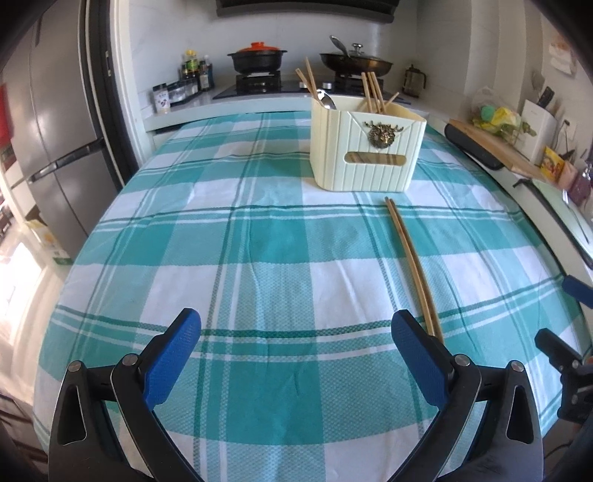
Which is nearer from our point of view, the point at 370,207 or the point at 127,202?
the point at 370,207

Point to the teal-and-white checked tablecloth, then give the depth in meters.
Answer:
[259, 260], 0.242 meters

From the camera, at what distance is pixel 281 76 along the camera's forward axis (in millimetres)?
975

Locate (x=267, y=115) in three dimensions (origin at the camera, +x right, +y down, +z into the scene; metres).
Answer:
(-0.082, -0.397, 0.618)

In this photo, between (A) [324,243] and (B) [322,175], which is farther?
(B) [322,175]

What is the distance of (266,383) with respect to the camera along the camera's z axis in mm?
155

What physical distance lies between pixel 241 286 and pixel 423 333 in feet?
0.568

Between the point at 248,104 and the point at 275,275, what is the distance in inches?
24.59

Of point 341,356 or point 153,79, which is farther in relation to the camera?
point 153,79

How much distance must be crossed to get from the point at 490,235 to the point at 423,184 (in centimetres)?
15.4

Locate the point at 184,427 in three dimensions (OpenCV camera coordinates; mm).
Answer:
(-86, 142, 121)

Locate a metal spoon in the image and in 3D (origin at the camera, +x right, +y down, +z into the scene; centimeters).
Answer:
(326,100), at (5.2, -23.5, 31.6)

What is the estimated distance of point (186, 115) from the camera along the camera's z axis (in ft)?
2.007

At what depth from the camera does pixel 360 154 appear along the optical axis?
0.952 feet

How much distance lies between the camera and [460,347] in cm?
16.3

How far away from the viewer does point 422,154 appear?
454mm

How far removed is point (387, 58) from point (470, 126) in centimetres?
76.4

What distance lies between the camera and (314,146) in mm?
335

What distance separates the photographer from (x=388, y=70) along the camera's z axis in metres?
0.700
